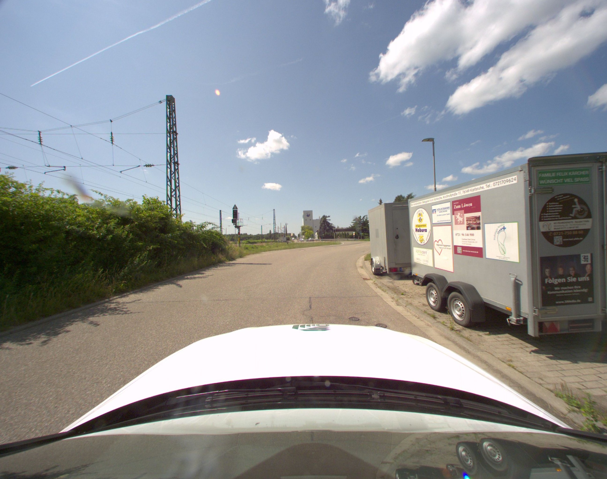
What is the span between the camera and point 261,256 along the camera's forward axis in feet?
58.6

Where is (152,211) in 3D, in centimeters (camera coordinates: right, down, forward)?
(-691, -116, 1010)

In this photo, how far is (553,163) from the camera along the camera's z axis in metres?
2.74

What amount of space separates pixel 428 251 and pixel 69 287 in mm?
8137

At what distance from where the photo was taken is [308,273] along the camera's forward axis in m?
9.44

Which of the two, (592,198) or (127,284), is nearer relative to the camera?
(592,198)

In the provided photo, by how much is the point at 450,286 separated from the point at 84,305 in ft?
25.1

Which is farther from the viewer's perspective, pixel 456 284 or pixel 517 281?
pixel 456 284

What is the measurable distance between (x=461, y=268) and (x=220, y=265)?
445 inches

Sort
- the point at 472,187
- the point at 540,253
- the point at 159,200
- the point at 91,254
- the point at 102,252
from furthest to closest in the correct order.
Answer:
the point at 159,200, the point at 102,252, the point at 91,254, the point at 472,187, the point at 540,253

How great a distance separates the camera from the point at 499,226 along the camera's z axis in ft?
10.3

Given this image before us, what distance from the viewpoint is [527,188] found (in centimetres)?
272

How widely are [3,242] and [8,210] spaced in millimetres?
691

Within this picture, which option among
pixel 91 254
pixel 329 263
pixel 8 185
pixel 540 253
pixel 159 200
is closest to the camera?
pixel 540 253

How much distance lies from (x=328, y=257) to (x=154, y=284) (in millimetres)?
10910

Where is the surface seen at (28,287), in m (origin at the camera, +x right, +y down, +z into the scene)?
(-5.56, 0.98, 4.52)

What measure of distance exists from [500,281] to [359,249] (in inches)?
864

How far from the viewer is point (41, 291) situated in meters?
4.71

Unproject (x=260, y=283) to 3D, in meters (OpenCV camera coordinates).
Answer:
(-1.56, 1.49, 7.54)

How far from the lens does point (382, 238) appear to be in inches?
320

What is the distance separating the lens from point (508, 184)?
297 cm

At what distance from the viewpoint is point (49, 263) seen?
524cm

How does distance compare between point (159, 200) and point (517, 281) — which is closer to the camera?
point (517, 281)
